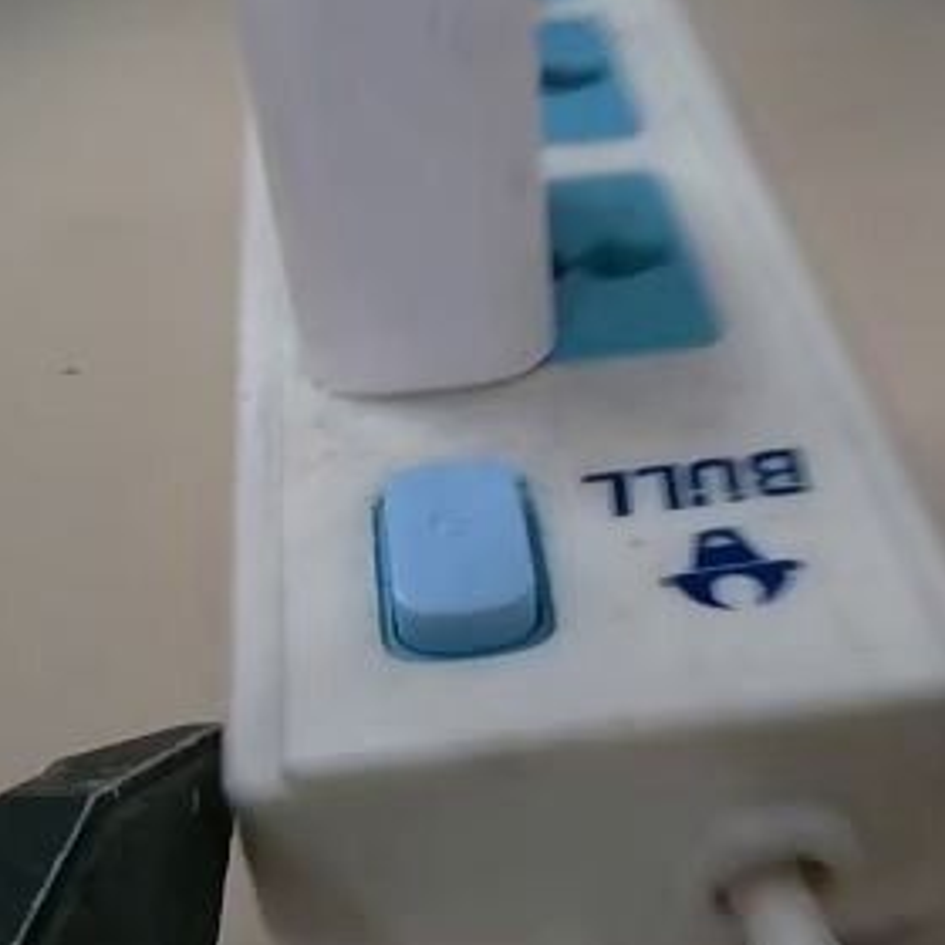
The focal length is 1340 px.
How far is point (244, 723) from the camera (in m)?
0.090
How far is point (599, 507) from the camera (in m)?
0.103
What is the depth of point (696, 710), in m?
0.090
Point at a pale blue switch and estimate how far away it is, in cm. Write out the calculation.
Location: (464, 592)
Opposite edges: (379, 571), (536, 549)
Size in the image = √((536 - 379)² + (571 - 549)²) = 159 px
True size ≈ 1.1 cm
Depth = focal length · true size / size in the image = 1340 · 1.1 / 159 = 9.3 cm
